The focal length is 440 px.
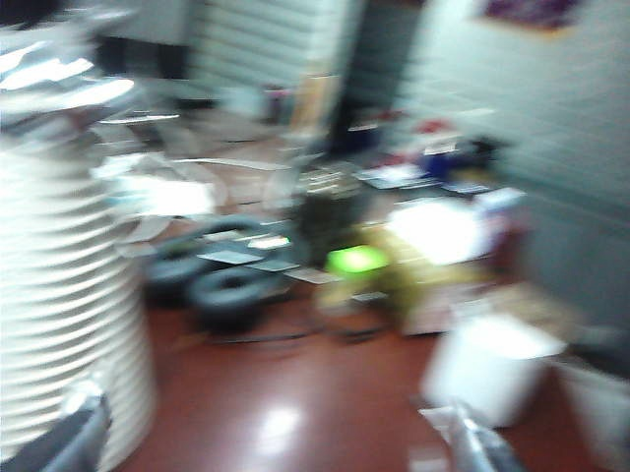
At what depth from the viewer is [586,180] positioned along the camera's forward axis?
142.4 cm

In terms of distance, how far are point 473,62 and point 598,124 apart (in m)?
0.422

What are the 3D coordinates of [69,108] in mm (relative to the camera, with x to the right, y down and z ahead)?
(-135, -69, 239)

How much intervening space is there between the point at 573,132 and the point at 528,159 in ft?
0.484

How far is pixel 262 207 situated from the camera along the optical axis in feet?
2.845

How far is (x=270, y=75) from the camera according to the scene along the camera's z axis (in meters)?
1.661

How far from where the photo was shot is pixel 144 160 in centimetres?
85.6

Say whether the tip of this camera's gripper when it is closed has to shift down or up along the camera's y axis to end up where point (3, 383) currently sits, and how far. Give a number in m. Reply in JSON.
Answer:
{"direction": "down", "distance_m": 0.038}

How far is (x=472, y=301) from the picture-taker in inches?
23.91

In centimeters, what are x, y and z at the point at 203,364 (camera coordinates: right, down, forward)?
(-12.0, 12.7, 45.0)

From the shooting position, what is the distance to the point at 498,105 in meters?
1.417

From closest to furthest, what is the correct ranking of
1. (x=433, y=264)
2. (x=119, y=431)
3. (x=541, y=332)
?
(x=119, y=431) < (x=541, y=332) < (x=433, y=264)

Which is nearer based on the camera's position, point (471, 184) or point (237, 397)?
point (237, 397)

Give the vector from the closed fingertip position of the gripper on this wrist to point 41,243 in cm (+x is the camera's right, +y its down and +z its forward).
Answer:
(-14.4, -4.1, 13.3)

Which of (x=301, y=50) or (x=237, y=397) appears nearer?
(x=237, y=397)

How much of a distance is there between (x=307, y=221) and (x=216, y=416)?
1.034ft

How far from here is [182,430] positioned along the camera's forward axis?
376 mm

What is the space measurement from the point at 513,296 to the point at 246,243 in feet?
1.189

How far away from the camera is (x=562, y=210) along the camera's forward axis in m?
1.476

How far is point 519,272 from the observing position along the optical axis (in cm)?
87.1

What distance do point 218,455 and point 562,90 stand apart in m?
1.426

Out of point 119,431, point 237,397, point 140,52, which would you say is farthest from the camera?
point 140,52

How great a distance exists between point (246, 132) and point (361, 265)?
36.07 inches

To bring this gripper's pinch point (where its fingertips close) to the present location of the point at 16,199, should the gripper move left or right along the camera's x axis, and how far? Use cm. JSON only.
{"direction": "left", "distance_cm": 15.0}

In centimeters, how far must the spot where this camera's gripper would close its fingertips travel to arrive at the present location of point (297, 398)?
34.6

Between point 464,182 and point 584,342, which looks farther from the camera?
point 584,342

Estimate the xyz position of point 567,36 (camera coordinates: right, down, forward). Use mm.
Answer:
(717, -589, 1305)
